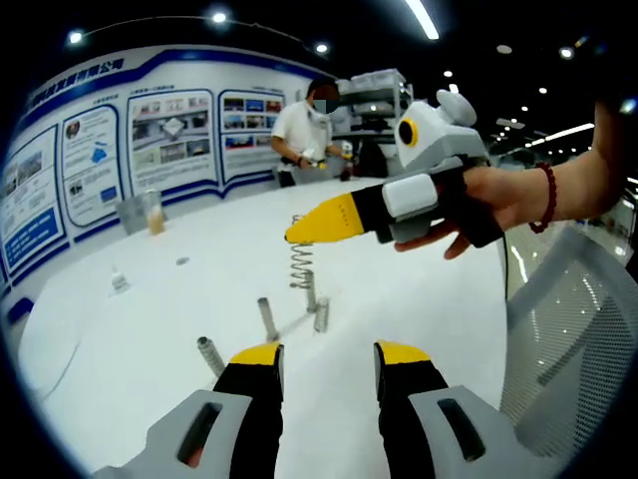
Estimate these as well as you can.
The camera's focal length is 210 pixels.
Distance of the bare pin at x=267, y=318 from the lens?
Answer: 8.2 inches
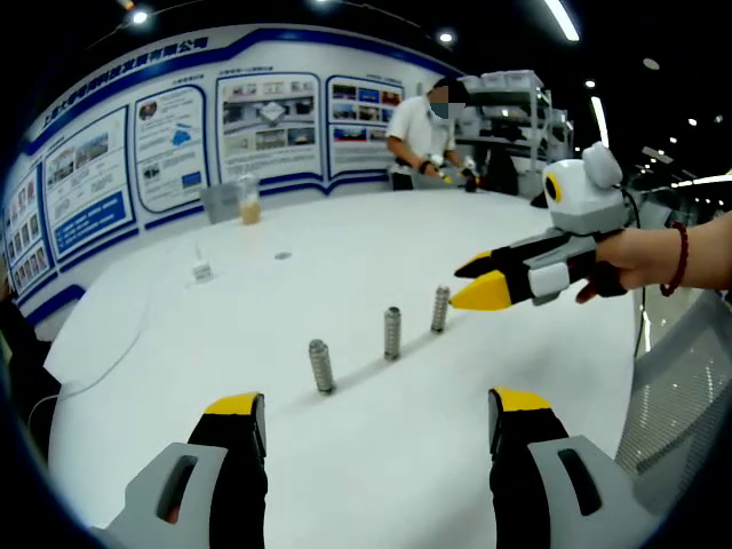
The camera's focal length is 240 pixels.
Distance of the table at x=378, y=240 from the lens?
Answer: 21.5 inches
